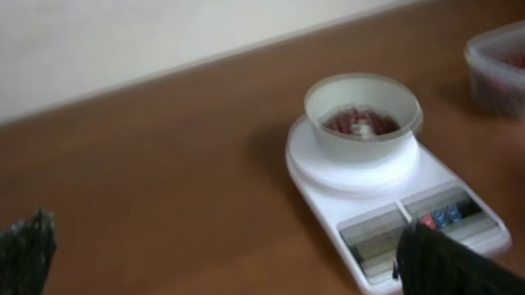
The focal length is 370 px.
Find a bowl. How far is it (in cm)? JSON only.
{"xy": [369, 91], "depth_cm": 44.5}
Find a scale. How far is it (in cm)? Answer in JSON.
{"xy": [365, 197], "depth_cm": 37.8}
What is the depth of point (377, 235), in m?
0.347
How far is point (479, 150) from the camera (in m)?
0.444
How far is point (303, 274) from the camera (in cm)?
34.8
